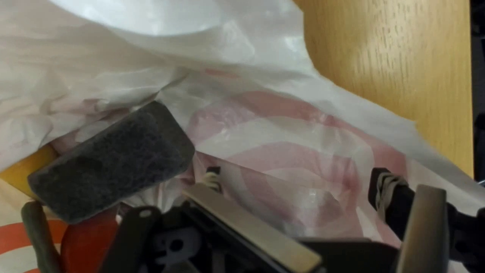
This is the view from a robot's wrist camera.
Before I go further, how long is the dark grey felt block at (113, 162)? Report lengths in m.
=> approx. 0.118 meters
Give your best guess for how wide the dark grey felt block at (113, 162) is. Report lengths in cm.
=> approx. 4.9 centimeters
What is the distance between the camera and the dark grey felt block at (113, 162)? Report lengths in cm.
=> approx. 19.1 centimeters
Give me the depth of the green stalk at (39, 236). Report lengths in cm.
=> approx. 21.0 centimeters
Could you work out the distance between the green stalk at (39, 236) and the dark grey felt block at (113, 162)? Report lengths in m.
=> approx. 0.089 meters
